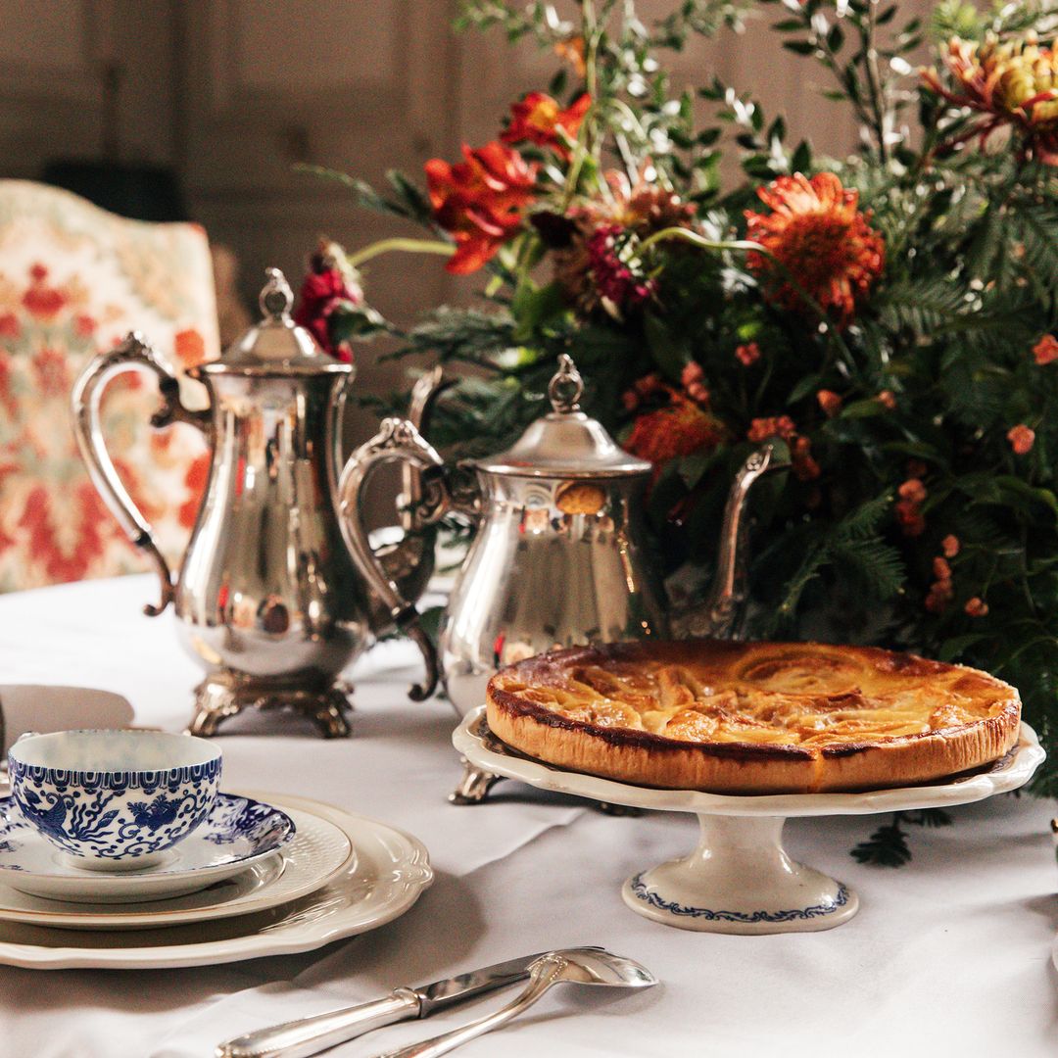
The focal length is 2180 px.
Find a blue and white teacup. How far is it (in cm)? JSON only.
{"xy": [114, 793], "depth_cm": 98.8}
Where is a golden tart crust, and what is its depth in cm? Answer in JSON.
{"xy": [753, 715], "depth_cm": 109.4}
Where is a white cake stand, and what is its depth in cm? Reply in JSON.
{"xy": [744, 838], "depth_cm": 107.2}
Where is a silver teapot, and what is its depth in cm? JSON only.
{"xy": [265, 523], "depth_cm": 136.6}
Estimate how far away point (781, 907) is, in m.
1.05
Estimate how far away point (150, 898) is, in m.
0.99
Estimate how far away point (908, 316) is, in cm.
133.6
